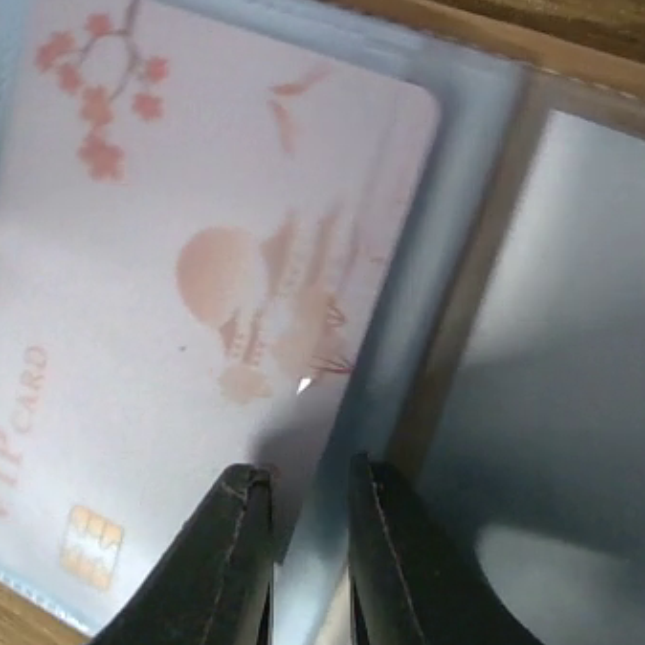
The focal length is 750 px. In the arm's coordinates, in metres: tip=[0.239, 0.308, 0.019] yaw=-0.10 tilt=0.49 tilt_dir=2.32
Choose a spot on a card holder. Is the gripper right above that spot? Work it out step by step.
Card holder: at (489, 92)
Going straight down, the gripper lands at: (311, 505)
Offset right in the picture: about 0.021 m
Offset up in the picture: about 0.050 m
Picture right, in the arm's axes = (cos(yaw), sin(yaw)) = (cos(-0.10), sin(-0.10)) = (0.995, -0.100)
Picture up, in the arm's axes = (-sin(yaw), cos(yaw)) = (0.100, 0.995)
Move = offset right * picture right + offset up * picture up = 0.021 * (0.995, -0.100) + 0.050 * (0.100, 0.995) = (0.026, 0.048) m
Target = tip + move = (0.239, 0.308) + (0.026, 0.048) = (0.265, 0.356) m
Length of the move = sqrt(0.026^2 + 0.048^2) = 0.055 m
Lined up (within 0.02 m)? 0.055 >= 0.02, so no
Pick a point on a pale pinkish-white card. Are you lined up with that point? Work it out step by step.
Pale pinkish-white card: at (203, 178)
Going straight down, the gripper lands at: (311, 505)
Offset right in the picture: about -0.011 m
Offset up in the picture: about 0.041 m
Picture right, in the arm's axes = (cos(yaw), sin(yaw)) = (cos(-0.10), sin(-0.10)) = (0.995, -0.100)
Picture up, in the arm's axes = (-sin(yaw), cos(yaw)) = (0.100, 0.995)
Move = offset right * picture right + offset up * picture up = -0.011 * (0.995, -0.100) + 0.041 * (0.100, 0.995) = (-0.007, 0.042) m
Target = tip + move = (0.239, 0.308) + (-0.007, 0.042) = (0.232, 0.350) m
Length of the move = sqrt((-0.007)^2 + 0.042^2) = 0.043 m
Lined up (within 0.02 m)? 0.043 >= 0.02, so no
